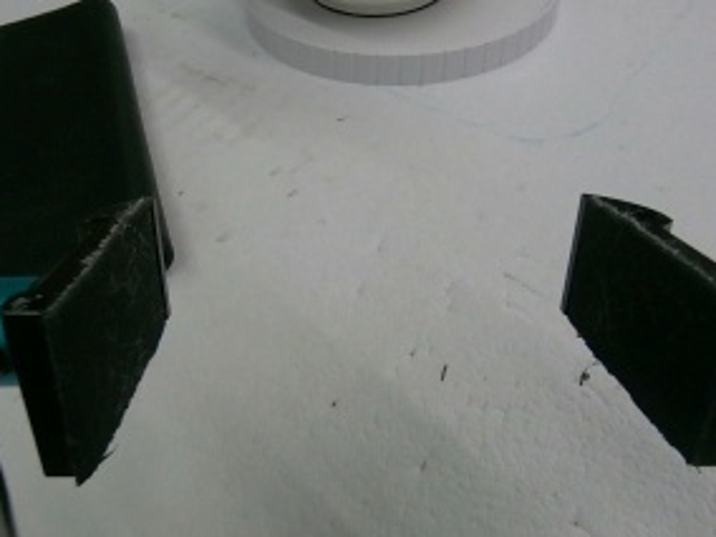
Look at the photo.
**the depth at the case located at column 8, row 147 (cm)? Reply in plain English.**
The picture puts the case located at column 8, row 147 at a depth of 20.4 centimetres.

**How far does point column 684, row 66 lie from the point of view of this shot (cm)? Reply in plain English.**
Point column 684, row 66 sits 25.1 centimetres from the camera.

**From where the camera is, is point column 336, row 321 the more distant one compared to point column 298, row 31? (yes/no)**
No.

